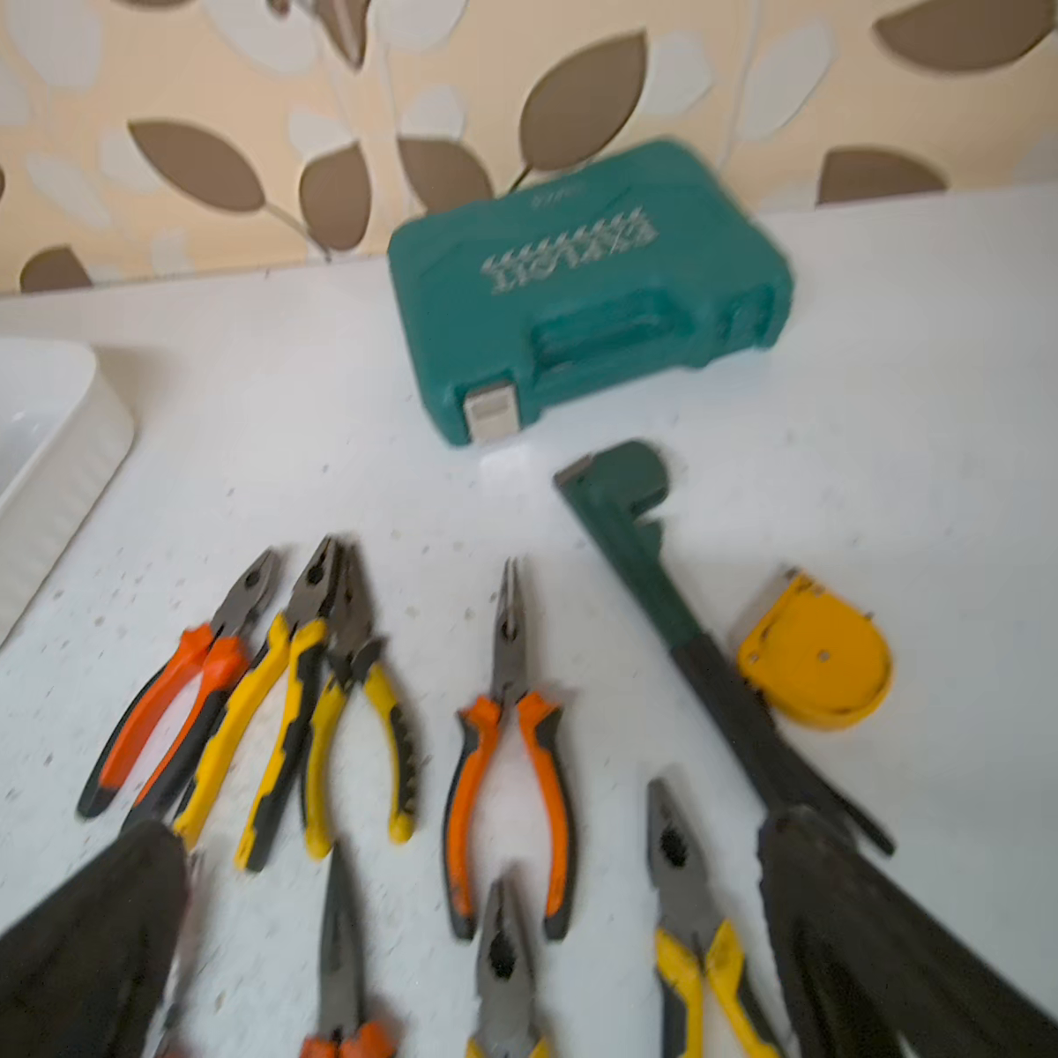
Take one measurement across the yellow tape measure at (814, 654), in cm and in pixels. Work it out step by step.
Physical size ~ 6.1 cm
Edges: (774, 707), (853, 605)
Size in pixels = sqrt((853 - 774)**2 + (707 - 605)**2) = 129 px
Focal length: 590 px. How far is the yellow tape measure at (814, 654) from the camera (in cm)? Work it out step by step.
Depth = focal length * physical size / size in pixels = 590 * 6.1 / 129 = 27.9 cm
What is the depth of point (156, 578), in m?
0.405
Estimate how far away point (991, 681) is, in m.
0.274
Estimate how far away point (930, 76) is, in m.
0.413
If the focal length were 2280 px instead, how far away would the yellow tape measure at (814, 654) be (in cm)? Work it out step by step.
Depth = focal length * physical size / size in pixels = 2280 * 6.1 / 129 = 107.8 cm
